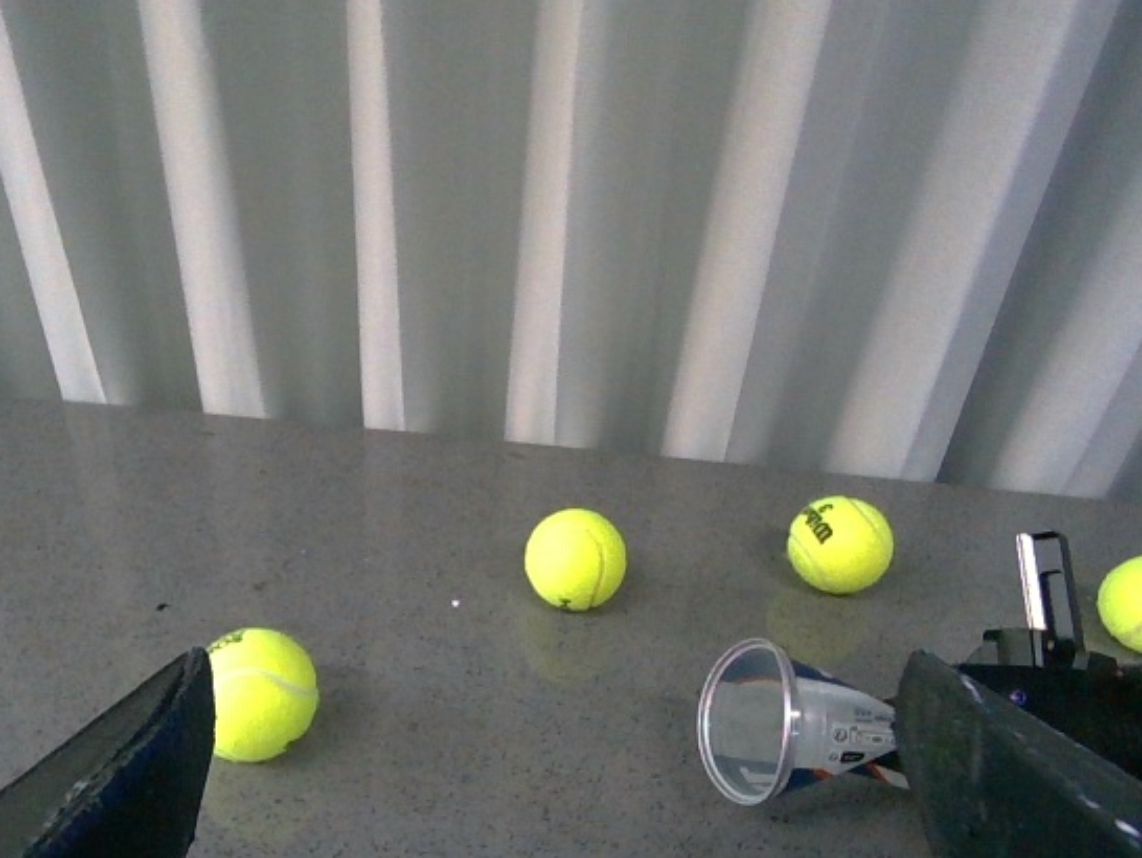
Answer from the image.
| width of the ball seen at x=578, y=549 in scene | 6.5 centimetres. |
